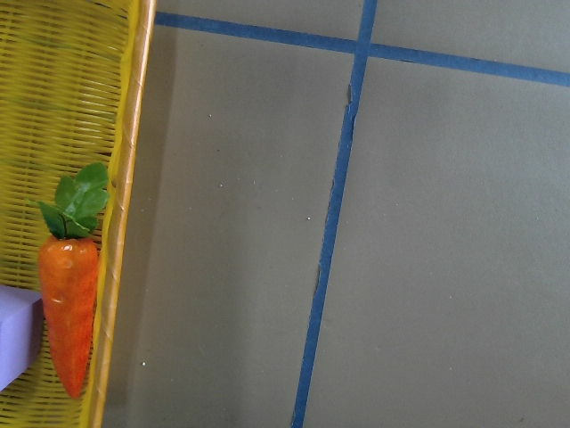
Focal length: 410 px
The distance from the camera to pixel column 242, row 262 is 34.9 cm.
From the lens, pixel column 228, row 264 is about 34.9 cm away.
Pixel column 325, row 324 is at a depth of 35.4 cm.
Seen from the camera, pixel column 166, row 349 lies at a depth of 36.0 cm.
